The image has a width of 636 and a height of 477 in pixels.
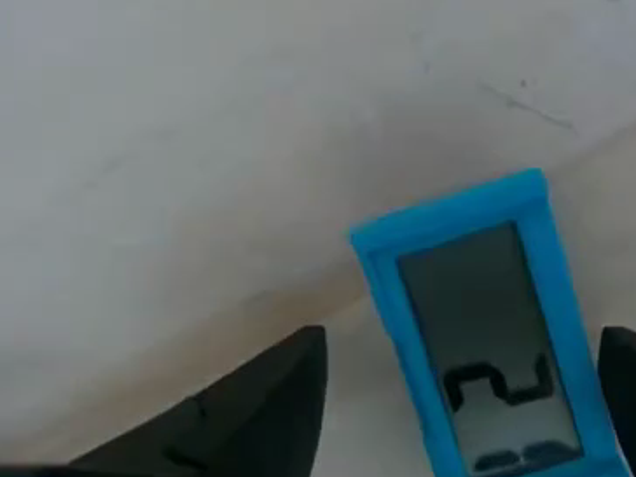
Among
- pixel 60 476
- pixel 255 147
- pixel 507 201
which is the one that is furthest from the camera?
pixel 255 147

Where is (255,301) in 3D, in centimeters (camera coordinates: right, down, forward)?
(-1.2, 1.3, 11.7)

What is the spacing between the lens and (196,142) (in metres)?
0.114

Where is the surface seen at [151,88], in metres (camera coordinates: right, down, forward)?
(-0.031, -0.029, 0.114)

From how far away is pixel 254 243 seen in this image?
0.379 feet

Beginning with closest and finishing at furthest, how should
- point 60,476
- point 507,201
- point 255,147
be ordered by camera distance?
point 60,476, point 507,201, point 255,147

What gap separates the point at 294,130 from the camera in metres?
0.111

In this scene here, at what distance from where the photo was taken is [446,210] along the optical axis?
0.095 metres

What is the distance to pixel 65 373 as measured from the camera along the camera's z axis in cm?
12.6

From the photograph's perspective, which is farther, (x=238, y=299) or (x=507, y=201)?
(x=238, y=299)

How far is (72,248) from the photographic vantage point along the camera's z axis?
12.1cm

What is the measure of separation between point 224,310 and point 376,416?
38mm

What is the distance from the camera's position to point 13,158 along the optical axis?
0.395 feet

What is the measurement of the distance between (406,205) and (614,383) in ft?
0.166

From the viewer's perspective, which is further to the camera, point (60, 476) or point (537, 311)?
point (537, 311)

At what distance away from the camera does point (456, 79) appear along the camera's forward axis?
0.105 meters

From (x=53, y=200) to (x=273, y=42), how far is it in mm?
53

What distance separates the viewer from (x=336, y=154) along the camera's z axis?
0.111 meters

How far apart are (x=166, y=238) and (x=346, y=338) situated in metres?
0.041

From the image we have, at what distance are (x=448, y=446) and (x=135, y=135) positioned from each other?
3.28 inches

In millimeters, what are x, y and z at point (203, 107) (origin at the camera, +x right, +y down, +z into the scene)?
(-21, -25, 113)

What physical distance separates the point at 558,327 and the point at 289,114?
0.064 m
